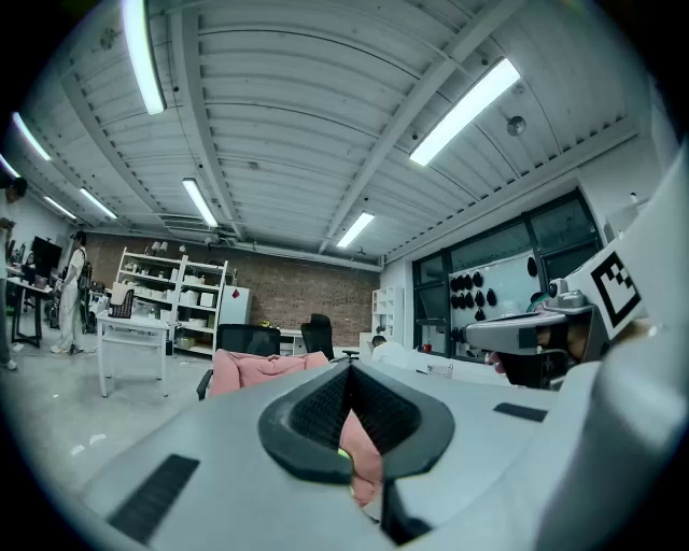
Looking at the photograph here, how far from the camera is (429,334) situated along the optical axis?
312.0 centimetres

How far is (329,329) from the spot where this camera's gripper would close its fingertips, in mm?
2156

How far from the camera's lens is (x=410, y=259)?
12.101 ft

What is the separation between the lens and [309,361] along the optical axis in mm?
899

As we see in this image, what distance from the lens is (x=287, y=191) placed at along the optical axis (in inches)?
85.85

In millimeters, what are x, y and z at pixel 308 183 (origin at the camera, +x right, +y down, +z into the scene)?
(-541, -1301, 2048)

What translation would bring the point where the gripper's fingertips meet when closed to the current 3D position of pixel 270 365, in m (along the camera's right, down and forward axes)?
(-0.418, 0.425, 0.649)

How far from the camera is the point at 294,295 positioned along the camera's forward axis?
12.245 ft

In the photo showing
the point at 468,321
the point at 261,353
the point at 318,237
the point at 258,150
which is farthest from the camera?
the point at 318,237

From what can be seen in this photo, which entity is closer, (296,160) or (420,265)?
(296,160)

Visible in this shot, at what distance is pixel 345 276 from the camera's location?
4268 mm

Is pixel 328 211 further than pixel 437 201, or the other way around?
pixel 328 211

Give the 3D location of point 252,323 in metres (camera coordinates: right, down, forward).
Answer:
(-2.124, 1.057, 3.257)

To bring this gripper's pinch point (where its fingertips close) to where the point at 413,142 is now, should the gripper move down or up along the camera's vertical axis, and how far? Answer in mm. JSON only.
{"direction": "up", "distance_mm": 1459}

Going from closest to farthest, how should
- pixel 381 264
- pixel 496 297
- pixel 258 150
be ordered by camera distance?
pixel 258 150 < pixel 496 297 < pixel 381 264

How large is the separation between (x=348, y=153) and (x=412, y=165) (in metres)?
0.778

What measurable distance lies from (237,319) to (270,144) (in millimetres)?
2878

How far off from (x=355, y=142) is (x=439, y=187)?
1293mm

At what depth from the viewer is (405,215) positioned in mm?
2613

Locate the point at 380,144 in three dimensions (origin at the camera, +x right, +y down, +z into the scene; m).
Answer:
(0.323, -1.283, 1.302)

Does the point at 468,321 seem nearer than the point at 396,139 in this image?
No

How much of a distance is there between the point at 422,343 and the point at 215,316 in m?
4.241

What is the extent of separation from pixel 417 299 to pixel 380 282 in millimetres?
1240

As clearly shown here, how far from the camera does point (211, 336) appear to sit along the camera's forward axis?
8.762 feet

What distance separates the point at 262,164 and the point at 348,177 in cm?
112.7

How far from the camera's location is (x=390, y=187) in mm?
2048

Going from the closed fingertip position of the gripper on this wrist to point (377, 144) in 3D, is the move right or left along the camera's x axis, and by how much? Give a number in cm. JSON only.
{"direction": "right", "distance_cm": 29.9}
